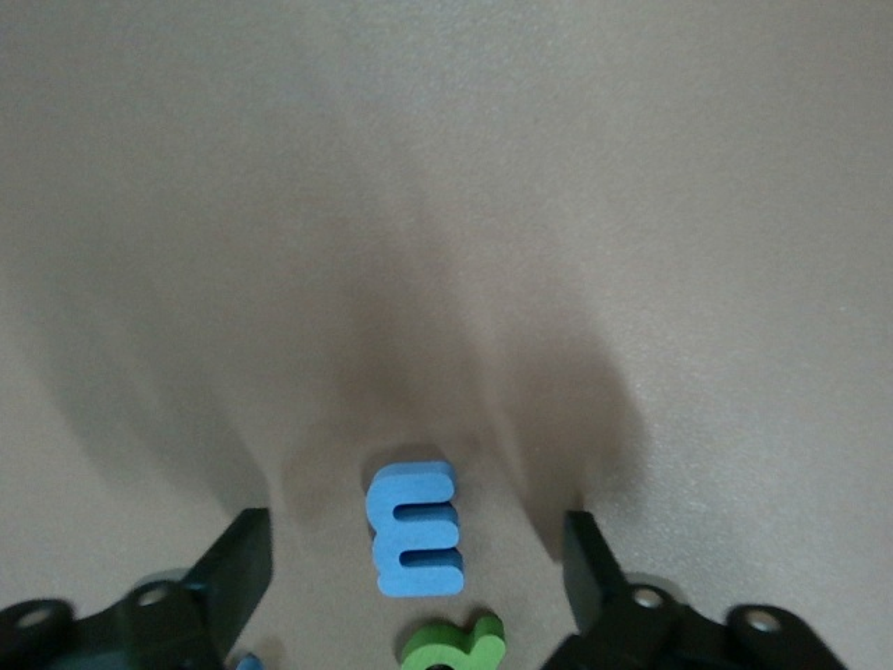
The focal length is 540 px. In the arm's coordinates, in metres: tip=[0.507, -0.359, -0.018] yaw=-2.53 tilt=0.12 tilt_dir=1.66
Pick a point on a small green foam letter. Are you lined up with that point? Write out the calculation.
Small green foam letter: pixel (455, 645)
Where the gripper would land: (417, 545)
Offset right in the picture ≈ 0.012 m
Offset up in the picture ≈ -0.021 m
Picture right, in the arm's axes = (cos(yaw), sin(yaw)) = (cos(-2.53), sin(-2.53)) = (-0.819, -0.574)
Picture up, in the arm's axes = (-sin(yaw), cos(yaw)) = (0.574, -0.819)
Move = offset right × picture right + offset up × picture up = 0.012 × (-0.819, -0.574) + (-0.021) × (0.574, -0.819) = (-0.022, 0.010) m
Goal = tip + move = (0.507, -0.359) + (-0.022, 0.010) = (0.485, -0.349) m
Length of the move = √((-0.022)² + 0.010²) = 0.024 m
Lined up (within 0.02 m)? 0.024 ≥ 0.02, so no
